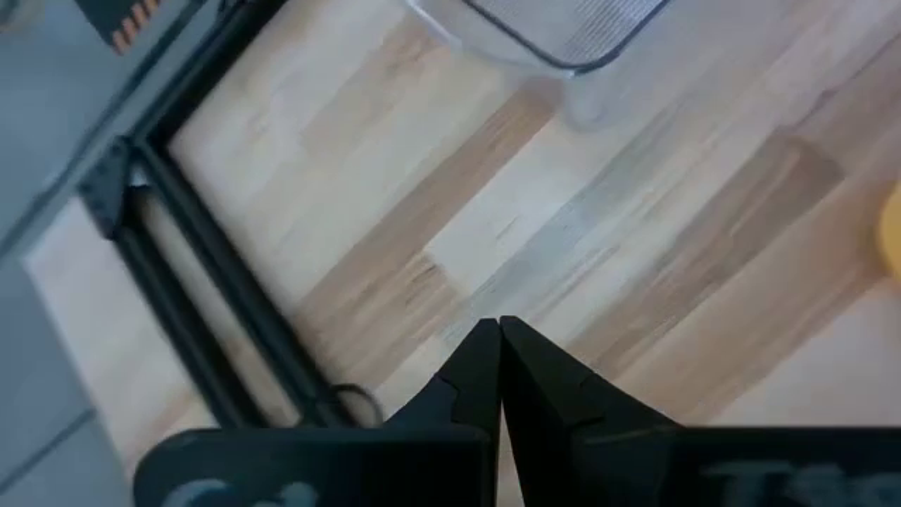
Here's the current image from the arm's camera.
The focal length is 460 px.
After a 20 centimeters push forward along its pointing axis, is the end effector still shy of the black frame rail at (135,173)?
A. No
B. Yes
B

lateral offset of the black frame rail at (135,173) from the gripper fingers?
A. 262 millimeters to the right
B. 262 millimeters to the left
B

